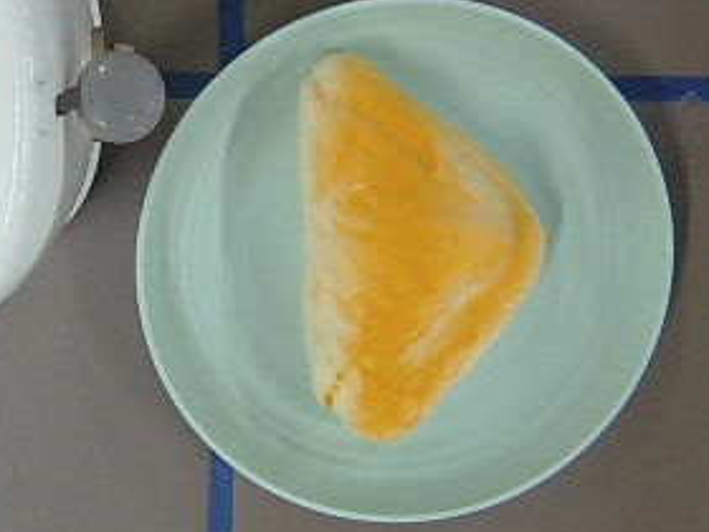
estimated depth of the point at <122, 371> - 46.1 centimetres
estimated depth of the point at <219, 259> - 45.1 centimetres
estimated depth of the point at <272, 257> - 45.4 centimetres
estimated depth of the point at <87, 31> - 32.6 centimetres
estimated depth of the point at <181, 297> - 44.7 centimetres
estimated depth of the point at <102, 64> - 30.2 centimetres
